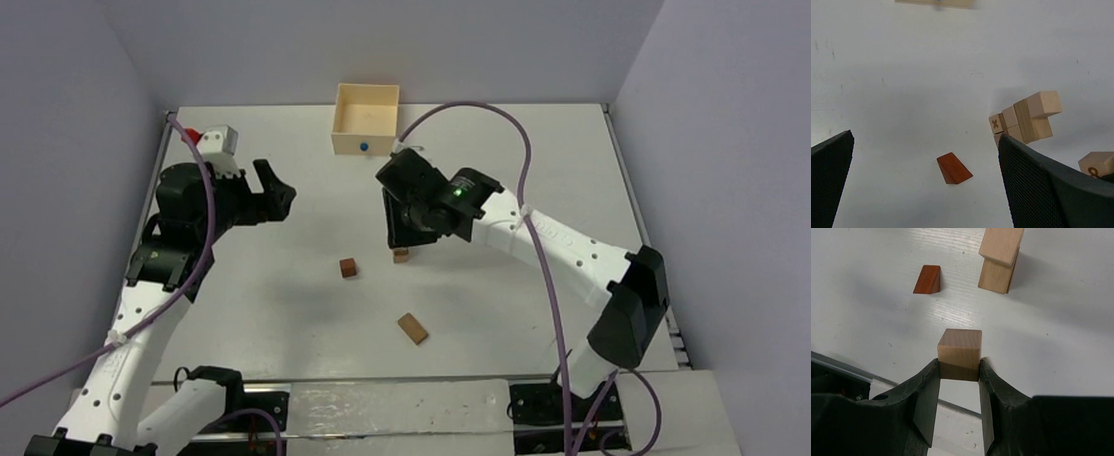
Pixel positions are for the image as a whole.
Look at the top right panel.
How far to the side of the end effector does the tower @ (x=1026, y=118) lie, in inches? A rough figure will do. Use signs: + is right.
5
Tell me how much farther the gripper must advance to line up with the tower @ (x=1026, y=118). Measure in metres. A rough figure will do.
0.13
